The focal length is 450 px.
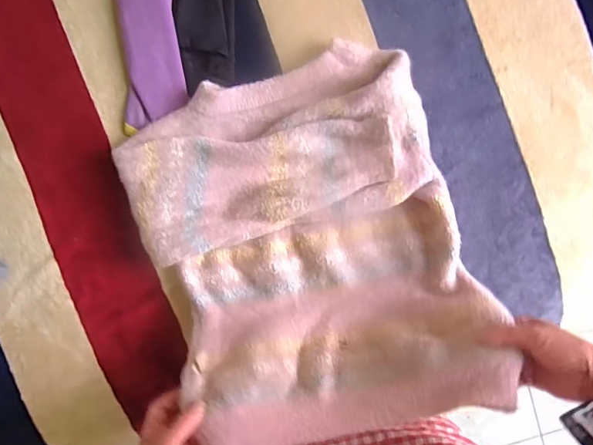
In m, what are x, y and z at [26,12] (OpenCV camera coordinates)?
(-0.326, -0.252, 0.535)

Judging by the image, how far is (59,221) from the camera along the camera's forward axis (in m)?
0.568

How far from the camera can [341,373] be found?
1.699ft

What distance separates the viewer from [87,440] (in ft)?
1.960

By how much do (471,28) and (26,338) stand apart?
689 millimetres

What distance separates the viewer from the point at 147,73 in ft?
1.801

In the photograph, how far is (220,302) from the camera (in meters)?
0.561

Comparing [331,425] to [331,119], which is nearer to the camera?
[331,425]

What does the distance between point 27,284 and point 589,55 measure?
75.0 cm

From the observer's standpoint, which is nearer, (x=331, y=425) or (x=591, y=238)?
(x=331, y=425)

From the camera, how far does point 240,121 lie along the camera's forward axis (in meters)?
0.552

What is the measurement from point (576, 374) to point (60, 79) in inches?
25.33

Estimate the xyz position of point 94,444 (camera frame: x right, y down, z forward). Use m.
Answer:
(-0.285, 0.314, 0.598)

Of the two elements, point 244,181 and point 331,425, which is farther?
point 244,181

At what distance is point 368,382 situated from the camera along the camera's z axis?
49.7cm

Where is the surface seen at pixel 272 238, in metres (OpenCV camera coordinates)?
(-0.031, 0.021, 0.571)

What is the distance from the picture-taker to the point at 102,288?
573mm

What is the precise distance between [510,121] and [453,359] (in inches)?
11.87

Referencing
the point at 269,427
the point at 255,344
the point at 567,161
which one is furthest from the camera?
the point at 567,161

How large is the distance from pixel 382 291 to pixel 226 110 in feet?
0.953

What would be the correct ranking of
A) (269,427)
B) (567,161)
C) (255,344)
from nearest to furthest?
(269,427) < (255,344) < (567,161)

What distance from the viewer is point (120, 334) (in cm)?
57.7

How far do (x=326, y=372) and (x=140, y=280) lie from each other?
0.877 ft
